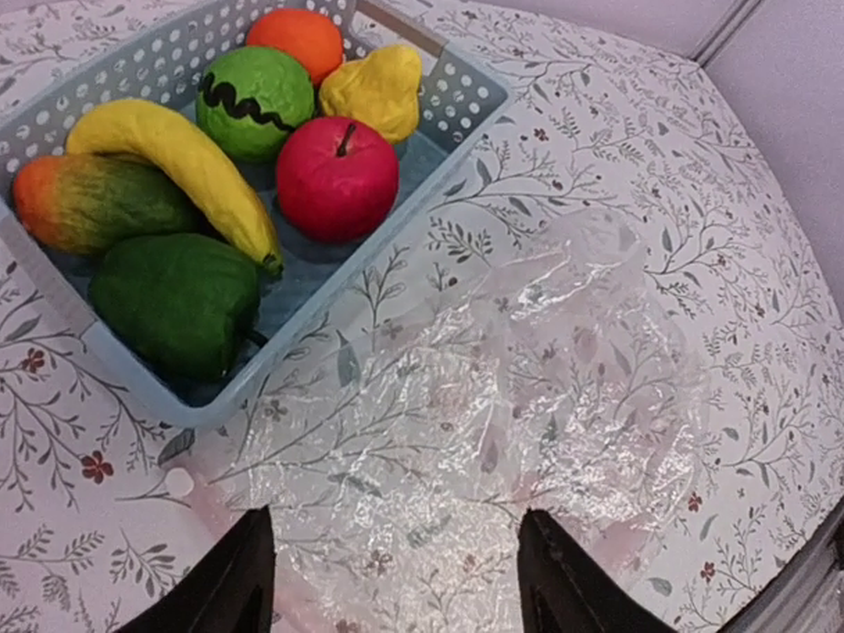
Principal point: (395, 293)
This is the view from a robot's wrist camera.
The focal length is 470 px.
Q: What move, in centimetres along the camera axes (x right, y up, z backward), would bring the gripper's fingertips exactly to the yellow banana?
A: -14.2, 14.4, -13.1
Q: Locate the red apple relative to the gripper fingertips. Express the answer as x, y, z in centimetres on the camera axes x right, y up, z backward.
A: -3.3, 12.3, -16.0
